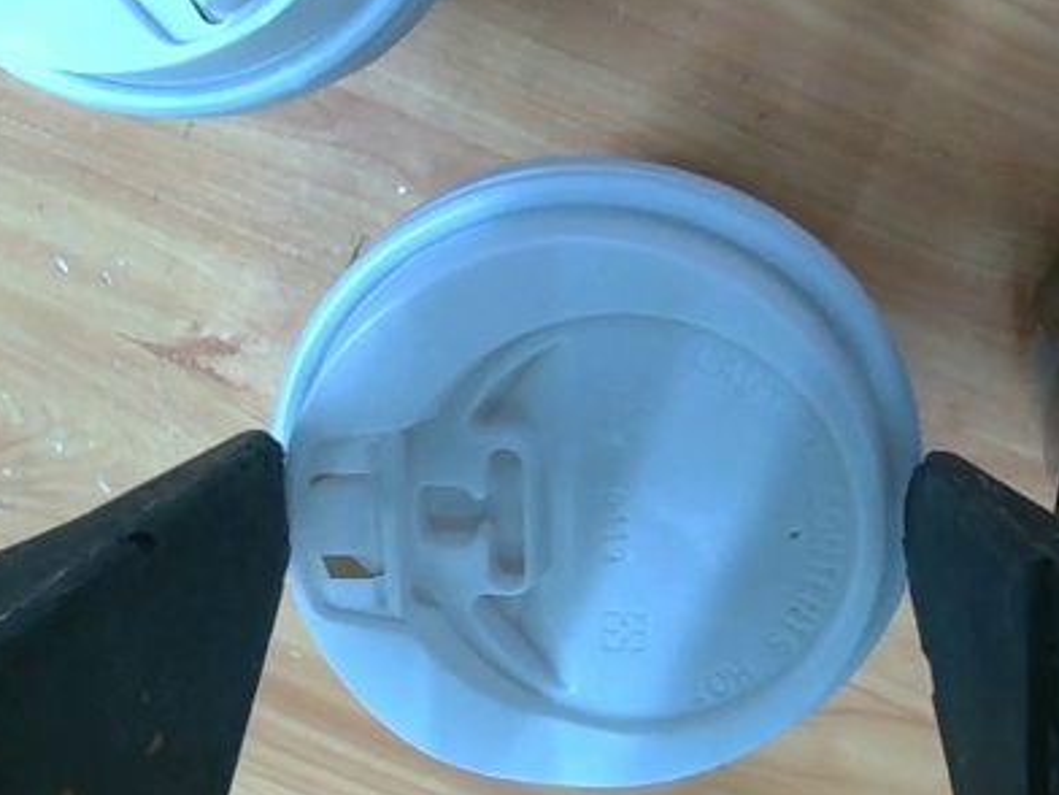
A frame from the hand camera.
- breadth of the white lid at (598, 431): 8 centimeters
